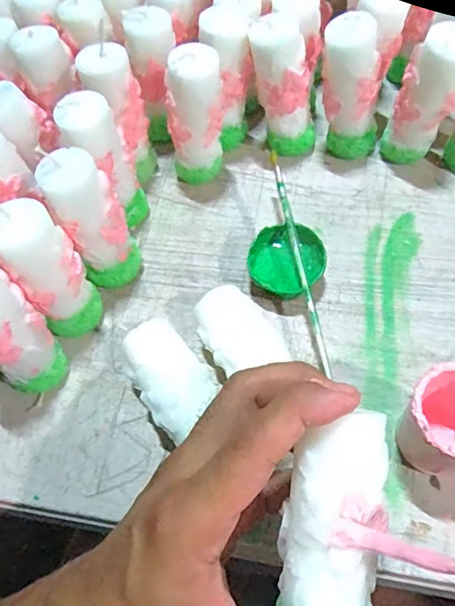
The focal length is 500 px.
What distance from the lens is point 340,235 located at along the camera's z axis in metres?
0.39

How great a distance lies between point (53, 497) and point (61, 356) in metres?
0.09

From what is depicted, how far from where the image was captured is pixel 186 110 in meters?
0.36

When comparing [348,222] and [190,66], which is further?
[348,222]

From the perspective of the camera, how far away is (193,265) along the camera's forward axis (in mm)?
384

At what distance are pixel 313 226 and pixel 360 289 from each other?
6.7 cm

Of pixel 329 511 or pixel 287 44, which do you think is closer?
pixel 329 511

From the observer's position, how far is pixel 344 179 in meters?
0.42

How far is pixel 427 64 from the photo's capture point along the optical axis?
0.35 m

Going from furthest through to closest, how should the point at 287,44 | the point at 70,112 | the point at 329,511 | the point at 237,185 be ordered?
the point at 237,185 > the point at 287,44 > the point at 70,112 > the point at 329,511

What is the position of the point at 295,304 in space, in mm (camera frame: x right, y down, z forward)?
(49, 1, 362)

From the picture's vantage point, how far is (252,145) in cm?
44.5

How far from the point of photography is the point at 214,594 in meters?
0.19

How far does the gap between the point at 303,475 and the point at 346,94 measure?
0.974 ft

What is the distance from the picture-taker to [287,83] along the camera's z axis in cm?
37.6

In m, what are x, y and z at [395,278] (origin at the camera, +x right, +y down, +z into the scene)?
(0.122, -0.018, 0.363)

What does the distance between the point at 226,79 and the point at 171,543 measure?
327mm

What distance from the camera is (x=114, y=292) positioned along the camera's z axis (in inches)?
14.82

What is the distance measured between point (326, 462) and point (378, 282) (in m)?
0.20

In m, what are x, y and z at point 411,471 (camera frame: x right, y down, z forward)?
(0.111, 0.102, 0.299)

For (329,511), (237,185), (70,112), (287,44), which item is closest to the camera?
(329,511)

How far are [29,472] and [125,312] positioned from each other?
4.90 inches
